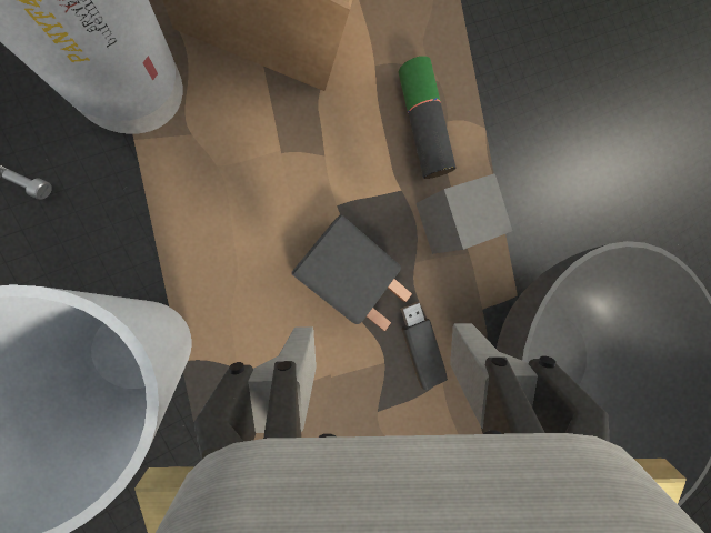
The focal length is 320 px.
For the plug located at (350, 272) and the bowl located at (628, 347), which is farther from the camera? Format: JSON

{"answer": "bowl"}

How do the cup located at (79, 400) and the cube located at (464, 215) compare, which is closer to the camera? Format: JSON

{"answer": "cup"}

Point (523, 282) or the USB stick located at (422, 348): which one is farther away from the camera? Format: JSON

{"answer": "point (523, 282)"}

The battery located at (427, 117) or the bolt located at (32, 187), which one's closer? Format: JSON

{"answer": "bolt"}

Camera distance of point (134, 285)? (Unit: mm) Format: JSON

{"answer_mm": 171}

